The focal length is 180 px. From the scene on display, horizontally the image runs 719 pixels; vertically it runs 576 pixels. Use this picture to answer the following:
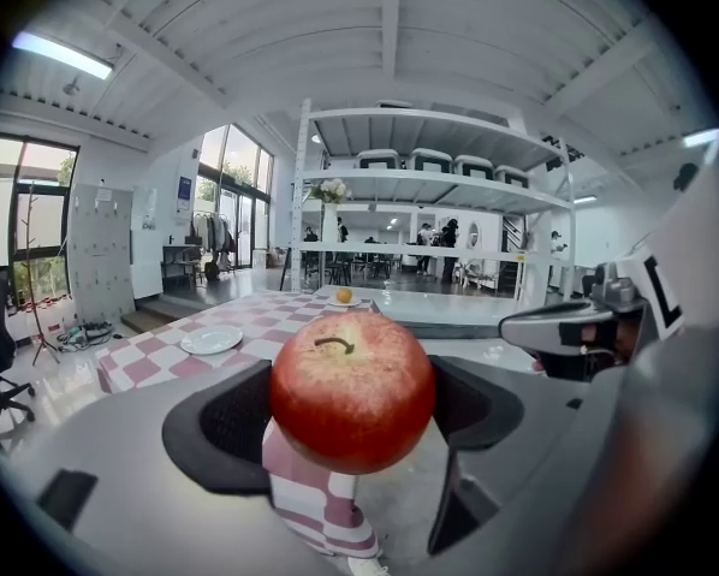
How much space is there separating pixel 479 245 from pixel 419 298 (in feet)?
12.388

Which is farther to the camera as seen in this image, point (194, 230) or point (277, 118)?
point (277, 118)

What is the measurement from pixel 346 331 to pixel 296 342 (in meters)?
0.028

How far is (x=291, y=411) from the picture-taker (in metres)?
0.073

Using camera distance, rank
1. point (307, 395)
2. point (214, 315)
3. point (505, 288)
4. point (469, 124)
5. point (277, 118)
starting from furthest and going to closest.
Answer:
point (277, 118), point (505, 288), point (469, 124), point (214, 315), point (307, 395)

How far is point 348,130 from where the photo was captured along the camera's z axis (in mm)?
1035

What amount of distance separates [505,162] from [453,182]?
0.997 meters

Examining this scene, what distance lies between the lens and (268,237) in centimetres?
576.0

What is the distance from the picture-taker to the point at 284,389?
0.077m

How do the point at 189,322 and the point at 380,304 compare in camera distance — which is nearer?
the point at 189,322

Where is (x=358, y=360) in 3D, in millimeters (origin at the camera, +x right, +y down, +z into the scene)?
(0, 34, 82)

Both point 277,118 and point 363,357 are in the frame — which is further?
point 277,118

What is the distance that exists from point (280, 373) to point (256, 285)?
3.646 m

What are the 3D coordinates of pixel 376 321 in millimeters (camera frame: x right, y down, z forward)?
(10, 19, 103)

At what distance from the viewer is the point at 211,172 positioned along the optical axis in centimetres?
310.3

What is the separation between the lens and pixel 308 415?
70 mm

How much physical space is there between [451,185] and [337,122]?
2.862ft

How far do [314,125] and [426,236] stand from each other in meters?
5.198

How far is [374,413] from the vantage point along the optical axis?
69 millimetres

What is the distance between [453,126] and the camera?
0.879 m

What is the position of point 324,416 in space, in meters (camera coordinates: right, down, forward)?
(-0.015, 0.055, 0.068)

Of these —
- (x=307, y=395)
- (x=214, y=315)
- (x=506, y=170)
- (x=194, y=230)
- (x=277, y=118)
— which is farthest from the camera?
(x=277, y=118)

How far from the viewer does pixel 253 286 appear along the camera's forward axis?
3053mm
